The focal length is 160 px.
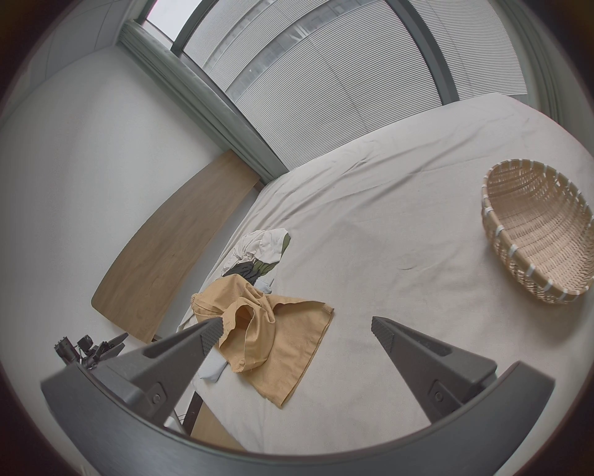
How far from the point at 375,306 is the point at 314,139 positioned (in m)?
1.23

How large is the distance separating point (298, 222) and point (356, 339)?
1.526 ft

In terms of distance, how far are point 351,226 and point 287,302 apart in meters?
0.26

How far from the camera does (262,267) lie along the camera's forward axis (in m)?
0.57

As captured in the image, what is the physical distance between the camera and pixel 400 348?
62 millimetres

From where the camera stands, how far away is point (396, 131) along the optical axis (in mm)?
648

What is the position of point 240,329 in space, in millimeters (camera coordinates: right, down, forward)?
(-142, 232, 363)

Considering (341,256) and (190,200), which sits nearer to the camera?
(341,256)

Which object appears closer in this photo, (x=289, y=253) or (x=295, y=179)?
(x=289, y=253)

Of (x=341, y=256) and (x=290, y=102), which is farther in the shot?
(x=290, y=102)

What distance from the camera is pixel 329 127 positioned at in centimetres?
101.2

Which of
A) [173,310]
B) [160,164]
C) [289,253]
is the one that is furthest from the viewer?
[160,164]

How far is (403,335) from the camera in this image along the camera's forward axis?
63 millimetres

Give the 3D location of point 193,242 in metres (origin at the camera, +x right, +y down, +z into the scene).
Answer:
(-0.644, 0.023, 0.903)

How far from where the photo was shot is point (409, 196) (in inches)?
14.18

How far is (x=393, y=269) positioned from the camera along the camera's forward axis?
27.9cm

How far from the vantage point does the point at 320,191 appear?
677 millimetres

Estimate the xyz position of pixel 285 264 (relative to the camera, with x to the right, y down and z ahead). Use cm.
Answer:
(-3.4, 8.4, 50.7)

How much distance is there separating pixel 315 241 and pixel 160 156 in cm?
124.9

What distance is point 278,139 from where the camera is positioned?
1.20 meters

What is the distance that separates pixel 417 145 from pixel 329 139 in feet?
2.48

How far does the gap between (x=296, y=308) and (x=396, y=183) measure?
44.5 centimetres

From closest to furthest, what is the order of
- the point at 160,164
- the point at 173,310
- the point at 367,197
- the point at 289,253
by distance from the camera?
the point at 367,197
the point at 289,253
the point at 173,310
the point at 160,164
